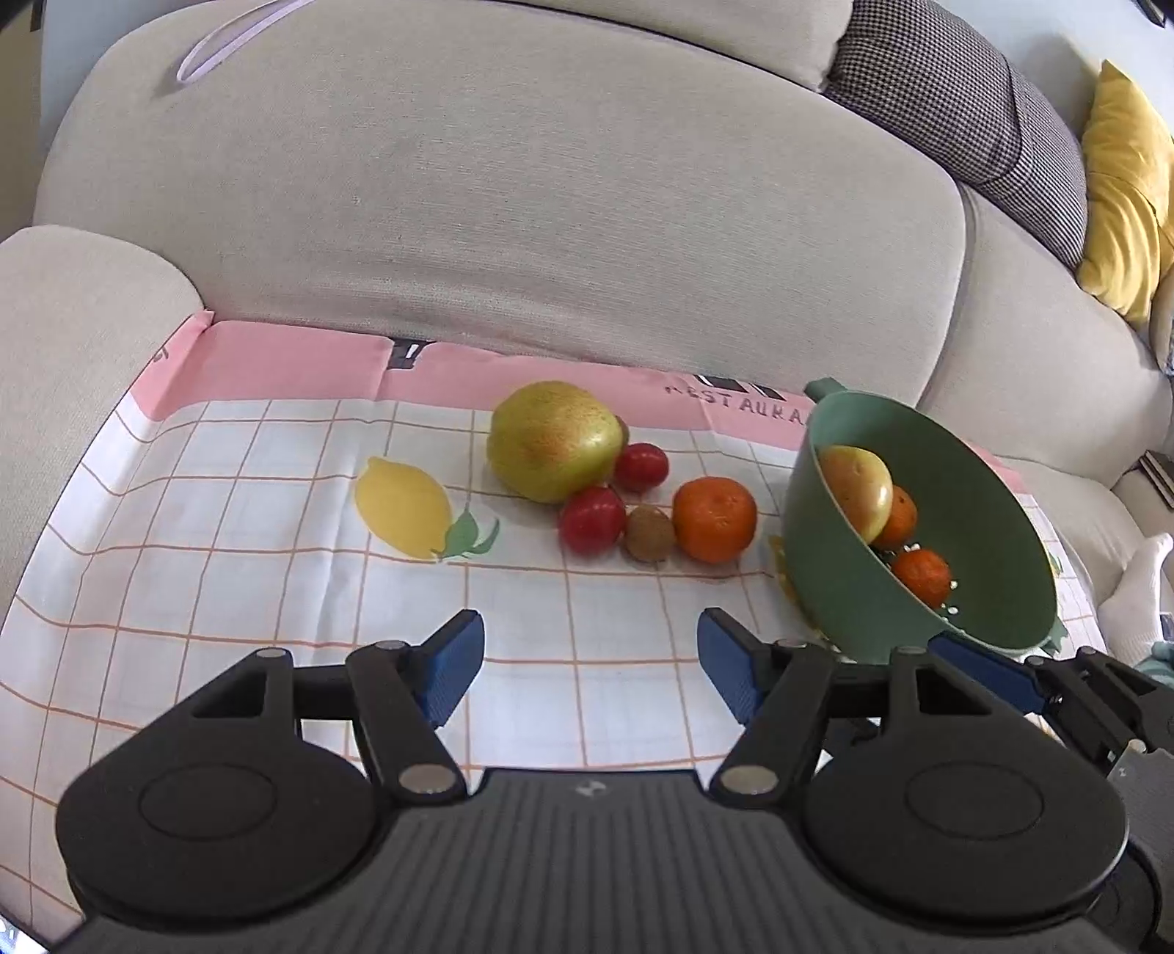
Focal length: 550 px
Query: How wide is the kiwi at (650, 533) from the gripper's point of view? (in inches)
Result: Around 1.0 inches.
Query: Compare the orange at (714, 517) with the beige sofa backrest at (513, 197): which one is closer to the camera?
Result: The orange.
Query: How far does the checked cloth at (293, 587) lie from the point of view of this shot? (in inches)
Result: Around 8.6 inches.
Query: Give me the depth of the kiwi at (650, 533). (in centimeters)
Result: Around 27.2 centimeters.
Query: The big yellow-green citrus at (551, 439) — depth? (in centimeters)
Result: Around 25.9 centimeters.
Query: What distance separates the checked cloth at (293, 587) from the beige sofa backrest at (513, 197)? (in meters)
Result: Around 0.312 meters.
